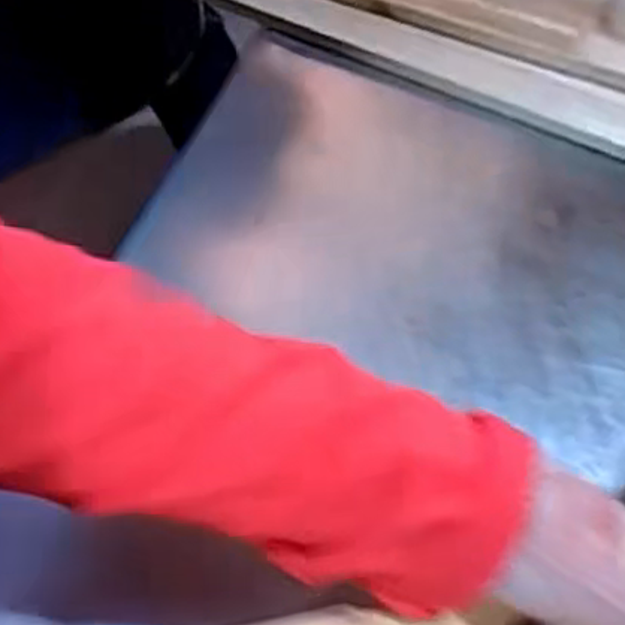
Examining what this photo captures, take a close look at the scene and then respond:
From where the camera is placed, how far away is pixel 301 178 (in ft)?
2.05

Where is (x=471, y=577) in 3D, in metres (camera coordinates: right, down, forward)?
(0.054, 0.090, 0.323)

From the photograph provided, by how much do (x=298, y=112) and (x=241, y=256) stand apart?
0.10 meters

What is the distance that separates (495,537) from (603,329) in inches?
10.97

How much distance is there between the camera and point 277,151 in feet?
2.08

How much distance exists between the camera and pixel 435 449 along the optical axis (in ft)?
1.08

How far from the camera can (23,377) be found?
314 millimetres

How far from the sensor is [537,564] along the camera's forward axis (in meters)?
0.33

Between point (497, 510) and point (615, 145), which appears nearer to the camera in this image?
point (497, 510)

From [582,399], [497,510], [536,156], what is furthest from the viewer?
[536,156]

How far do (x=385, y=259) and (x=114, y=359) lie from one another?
307 millimetres

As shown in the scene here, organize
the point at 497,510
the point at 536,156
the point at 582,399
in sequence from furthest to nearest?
the point at 536,156, the point at 582,399, the point at 497,510

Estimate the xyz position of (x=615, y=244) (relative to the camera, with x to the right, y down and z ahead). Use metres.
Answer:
(0.186, -0.042, 0.585)

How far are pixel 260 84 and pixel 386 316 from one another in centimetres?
17.7

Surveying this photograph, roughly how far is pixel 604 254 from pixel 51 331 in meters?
0.38

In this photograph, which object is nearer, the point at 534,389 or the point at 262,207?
the point at 534,389

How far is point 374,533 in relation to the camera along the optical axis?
326 millimetres

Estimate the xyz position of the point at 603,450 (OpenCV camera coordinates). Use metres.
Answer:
(0.164, 0.078, 0.533)

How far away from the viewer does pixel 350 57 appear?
0.64 metres

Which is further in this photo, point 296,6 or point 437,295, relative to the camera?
point 296,6

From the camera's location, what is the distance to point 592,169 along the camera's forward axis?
599 mm

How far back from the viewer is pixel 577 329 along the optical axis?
56.7 cm

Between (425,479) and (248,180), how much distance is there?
33.8 cm
